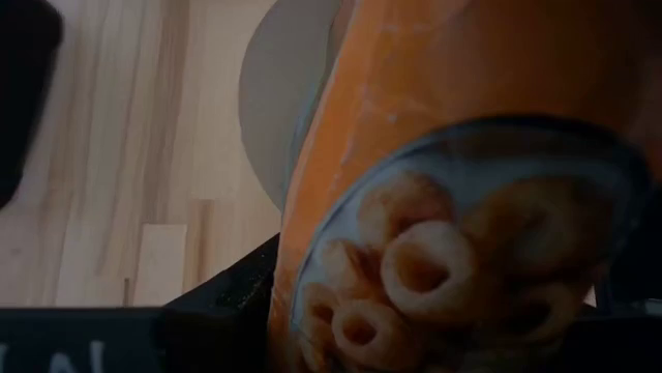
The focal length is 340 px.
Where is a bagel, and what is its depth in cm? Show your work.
Location: (410, 200)
Edges: (358, 225), (443, 189)
Size in pixels = sqrt((443 - 358)**2 + (225 - 189)**2) = 92 px
Real size ~ 1.5 cm
Depth = focal length * real size / size in pixels = 340 * 1.5 / 92 = 5.5 cm
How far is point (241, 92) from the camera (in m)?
0.359
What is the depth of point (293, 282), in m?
0.065
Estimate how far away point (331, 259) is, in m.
0.058
